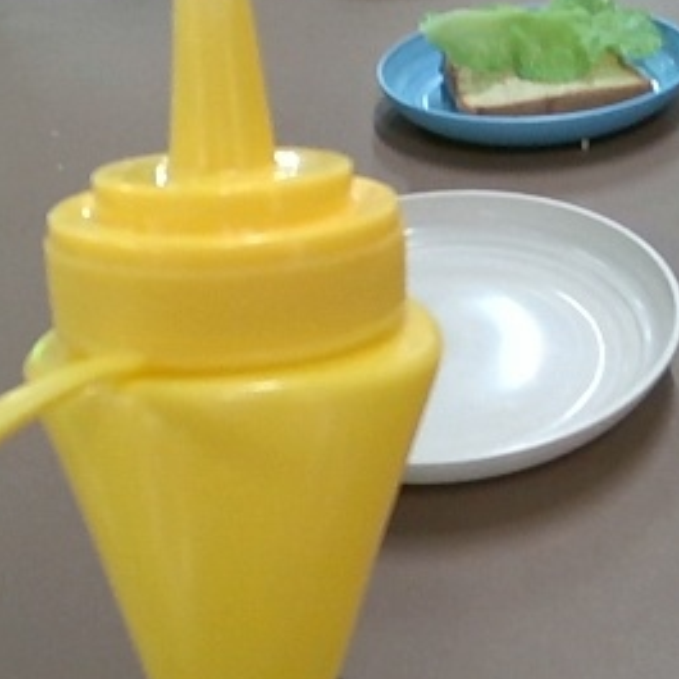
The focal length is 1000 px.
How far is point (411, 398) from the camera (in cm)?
10.5
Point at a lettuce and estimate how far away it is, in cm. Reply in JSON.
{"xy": [554, 44], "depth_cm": 60.4}
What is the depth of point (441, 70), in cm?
63.6
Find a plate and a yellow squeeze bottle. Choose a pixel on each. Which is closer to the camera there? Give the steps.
Plate: at (554, 306), depth ≈ 43.4 cm
Yellow squeeze bottle: at (234, 472), depth ≈ 9.9 cm
Comparison: 9.9 < 43.4
Closer to the camera: yellow squeeze bottle
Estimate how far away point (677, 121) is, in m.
0.583
